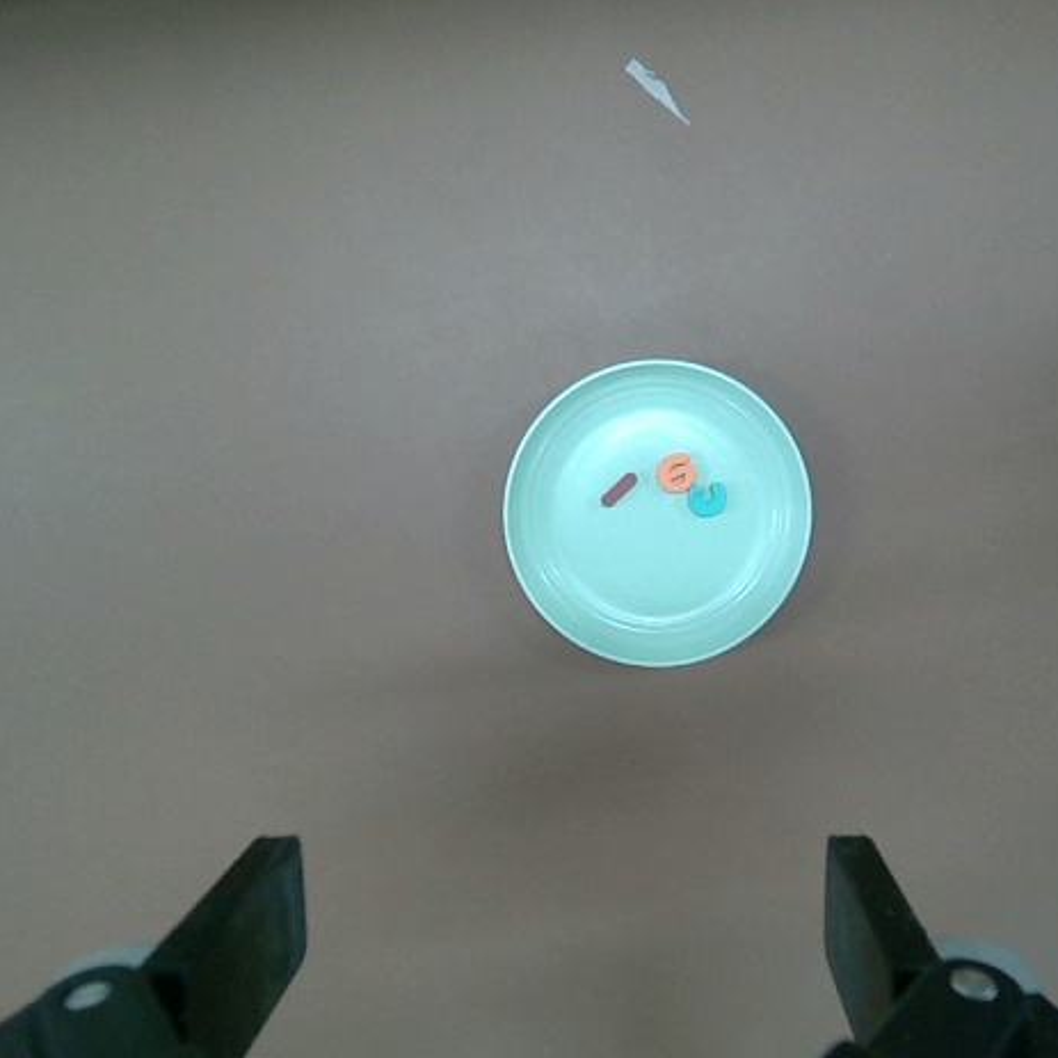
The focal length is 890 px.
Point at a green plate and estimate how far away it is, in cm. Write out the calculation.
Location: (597, 581)
Opposite edges: (503, 513), (812, 513)
Apparent size = 812 - 503 = 309 px
Physical size ≈ 19.8 cm
Distance = focal length * physical size / apparent size = 890 * 19.8 / 309 = 57.0 cm
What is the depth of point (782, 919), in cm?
62.1
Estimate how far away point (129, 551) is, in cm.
58.9
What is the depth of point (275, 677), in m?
0.60
